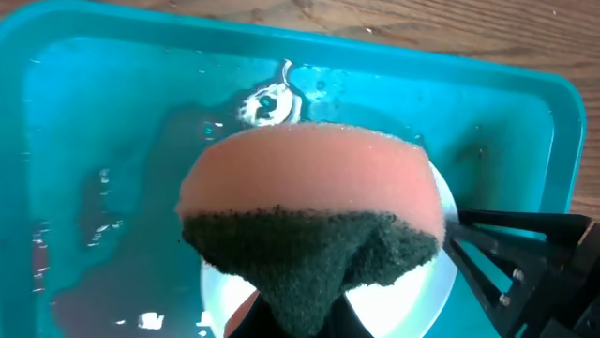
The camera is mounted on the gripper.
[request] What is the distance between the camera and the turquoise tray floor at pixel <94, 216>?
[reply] 18.3 centimeters
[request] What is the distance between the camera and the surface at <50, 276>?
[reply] 18.2 centimeters
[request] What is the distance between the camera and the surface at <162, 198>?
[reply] 19.1 centimeters
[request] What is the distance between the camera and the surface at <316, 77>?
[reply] 20.1 centimeters
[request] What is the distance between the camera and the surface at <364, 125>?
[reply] 21.6 centimeters
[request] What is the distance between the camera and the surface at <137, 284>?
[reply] 19.6 centimeters
